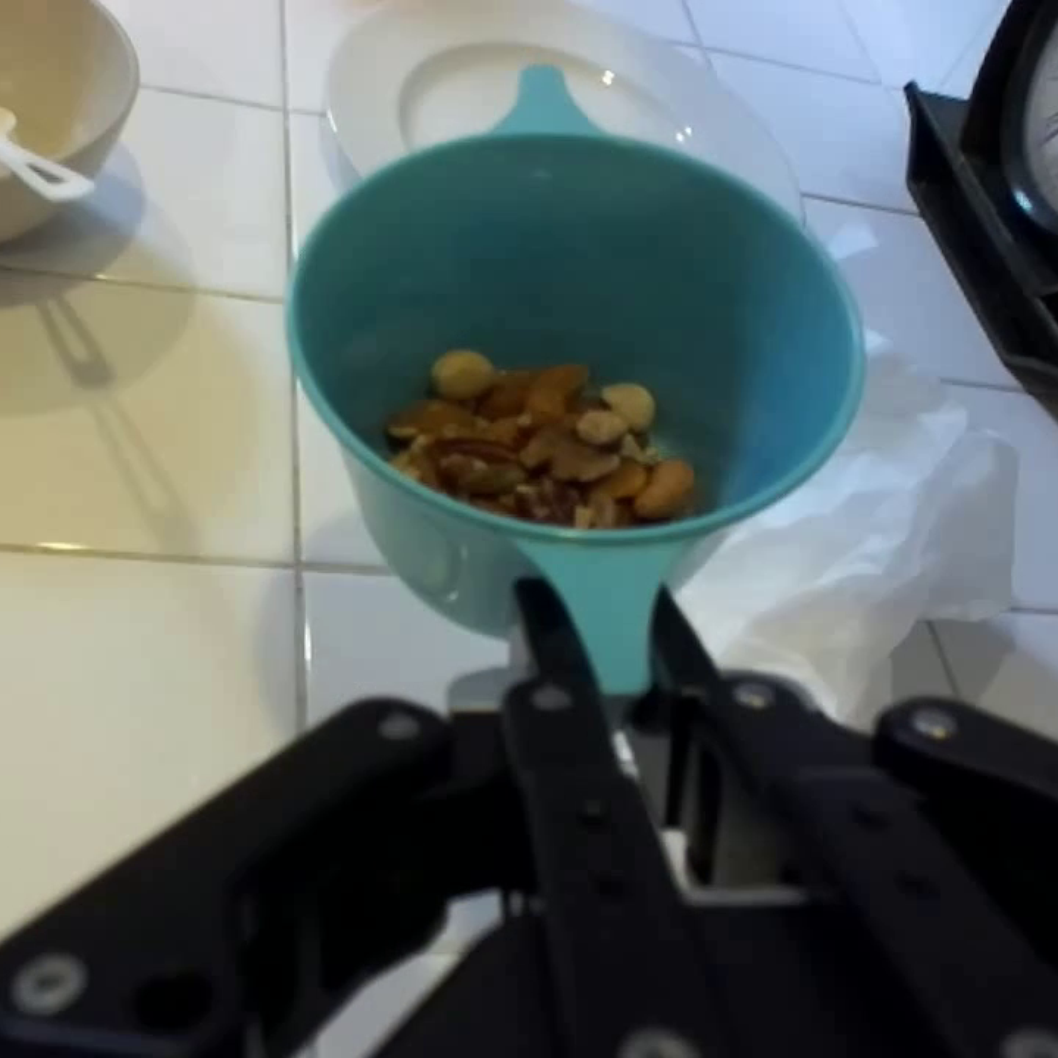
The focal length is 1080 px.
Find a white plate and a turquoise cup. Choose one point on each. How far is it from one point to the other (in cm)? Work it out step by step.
White plate: pixel (429, 60), depth ≈ 47.0 cm
Turquoise cup: pixel (547, 244), depth ≈ 20.8 cm
Difference across the image ≈ 15.0 cm
Depth difference = 47.0 - 20.8 = 26.2 cm
Distance = √(difference across the image² + depth difference²) = √(15.0² + 26.2²) = 30.2 cm
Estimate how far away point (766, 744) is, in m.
0.117
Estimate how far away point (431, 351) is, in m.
0.217
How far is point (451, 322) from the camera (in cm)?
21.5
